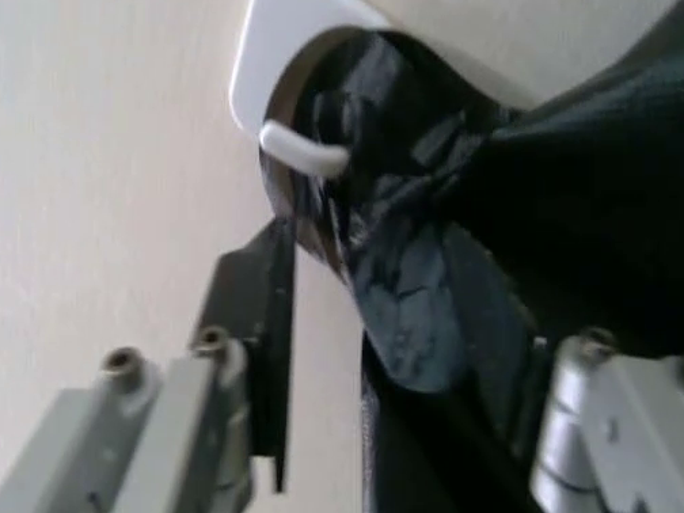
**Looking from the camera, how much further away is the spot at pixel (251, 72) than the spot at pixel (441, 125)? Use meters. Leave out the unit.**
0.025

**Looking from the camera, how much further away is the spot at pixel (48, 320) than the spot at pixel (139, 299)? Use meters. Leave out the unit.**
0.034

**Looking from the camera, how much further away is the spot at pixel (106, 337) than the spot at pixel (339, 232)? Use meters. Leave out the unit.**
0.105

